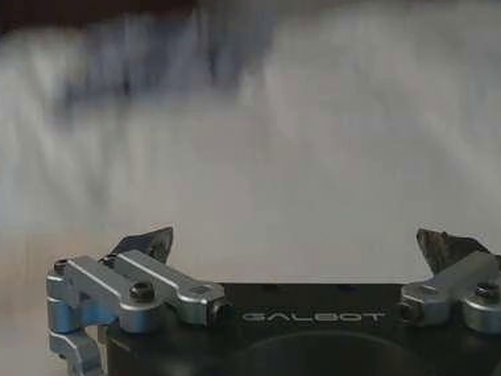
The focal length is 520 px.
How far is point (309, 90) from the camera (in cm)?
110.1
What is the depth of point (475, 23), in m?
1.273
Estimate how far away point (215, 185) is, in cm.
76.3
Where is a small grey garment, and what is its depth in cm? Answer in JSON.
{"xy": [143, 57], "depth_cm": 116.3}
